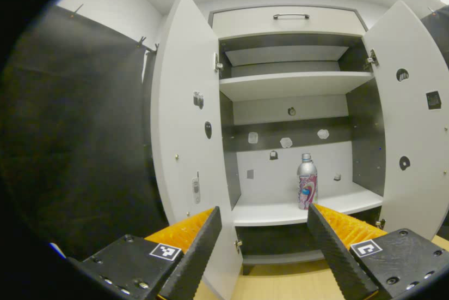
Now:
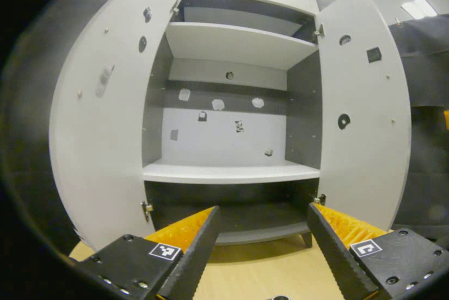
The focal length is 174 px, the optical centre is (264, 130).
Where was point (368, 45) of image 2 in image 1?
[426, 87]
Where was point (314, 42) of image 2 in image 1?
[369, 70]
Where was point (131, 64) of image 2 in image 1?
[205, 155]
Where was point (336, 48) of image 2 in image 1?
[393, 83]
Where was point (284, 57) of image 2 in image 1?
[341, 87]
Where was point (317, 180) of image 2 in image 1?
[379, 208]
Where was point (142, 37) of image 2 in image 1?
[203, 124]
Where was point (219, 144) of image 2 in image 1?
[292, 178]
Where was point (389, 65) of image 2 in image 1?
[445, 116]
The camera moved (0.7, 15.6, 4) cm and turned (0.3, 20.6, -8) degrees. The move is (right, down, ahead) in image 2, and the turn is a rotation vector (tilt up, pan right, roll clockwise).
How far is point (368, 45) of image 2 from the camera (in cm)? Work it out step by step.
Same point in image 1: (426, 87)
Lens distortion: too large to triangulate
Estimated depth ≈ 29.4 cm
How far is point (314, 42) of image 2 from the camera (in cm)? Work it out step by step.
Same point in image 1: (369, 70)
Lens distortion: too large to triangulate
Estimated depth ≈ 49.5 cm
